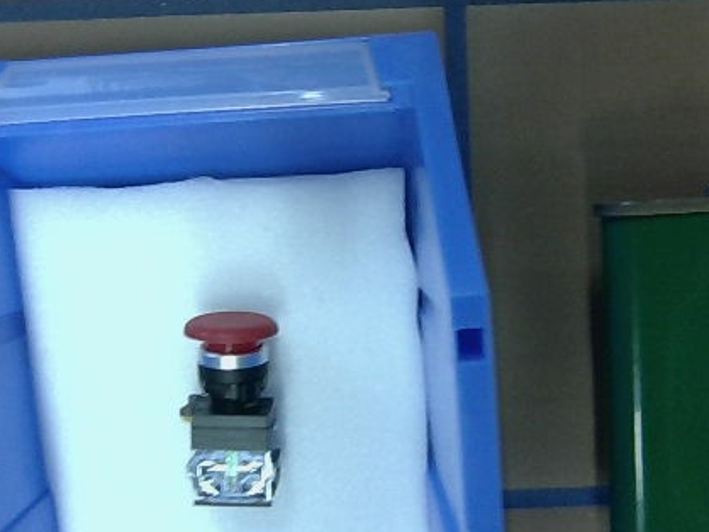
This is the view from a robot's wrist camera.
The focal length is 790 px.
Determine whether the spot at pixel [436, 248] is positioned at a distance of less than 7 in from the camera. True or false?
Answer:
False.
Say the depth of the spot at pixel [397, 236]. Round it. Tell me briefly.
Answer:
13 in or so.
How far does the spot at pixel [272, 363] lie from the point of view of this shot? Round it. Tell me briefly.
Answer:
14 in or so.
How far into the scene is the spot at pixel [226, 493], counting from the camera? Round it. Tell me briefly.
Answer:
Depth: 13 in.
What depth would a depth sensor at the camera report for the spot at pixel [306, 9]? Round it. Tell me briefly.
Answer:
Roughly 14 in from the viewpoint.
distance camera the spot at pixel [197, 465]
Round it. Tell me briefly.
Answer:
13 in, roughly.
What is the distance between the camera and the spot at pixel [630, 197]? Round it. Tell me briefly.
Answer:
14 in.
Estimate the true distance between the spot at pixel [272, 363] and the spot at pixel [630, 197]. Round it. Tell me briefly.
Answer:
About 7 in.
